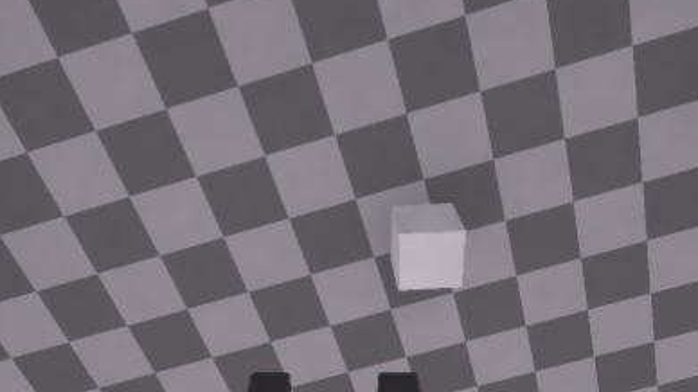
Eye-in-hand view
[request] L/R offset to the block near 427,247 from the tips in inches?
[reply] 1.1 right
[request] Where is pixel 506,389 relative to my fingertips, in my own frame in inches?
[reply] 2.7 right, 3.0 down, 3.3 forward
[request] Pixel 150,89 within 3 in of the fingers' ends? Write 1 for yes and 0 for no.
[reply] 0
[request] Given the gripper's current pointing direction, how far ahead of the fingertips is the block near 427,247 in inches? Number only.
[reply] 2.4
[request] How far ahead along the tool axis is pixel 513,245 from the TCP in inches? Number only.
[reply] 3.2
